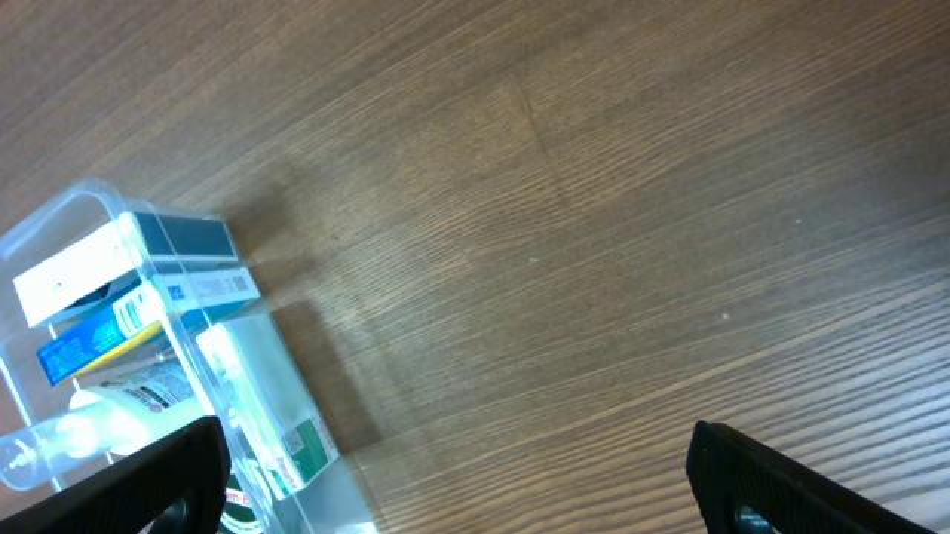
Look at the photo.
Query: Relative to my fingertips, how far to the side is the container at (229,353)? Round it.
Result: left: 16 centimetres
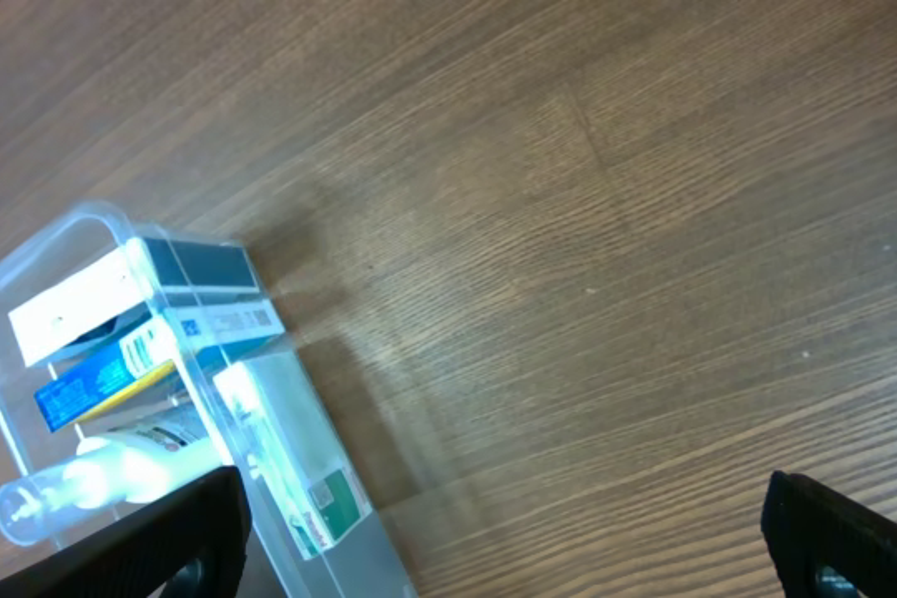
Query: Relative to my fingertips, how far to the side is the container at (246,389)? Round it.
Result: left: 16 centimetres
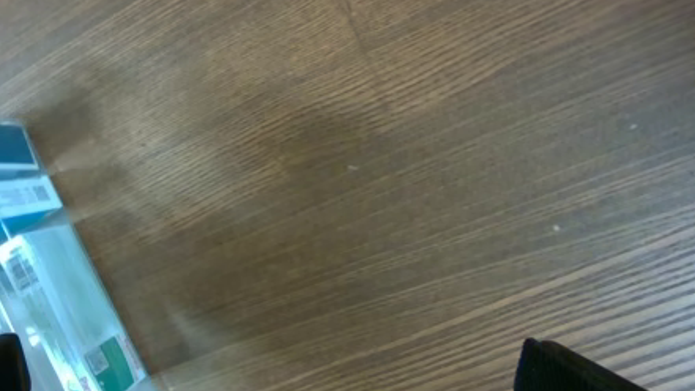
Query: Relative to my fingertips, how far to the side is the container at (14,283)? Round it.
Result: left: 16 centimetres
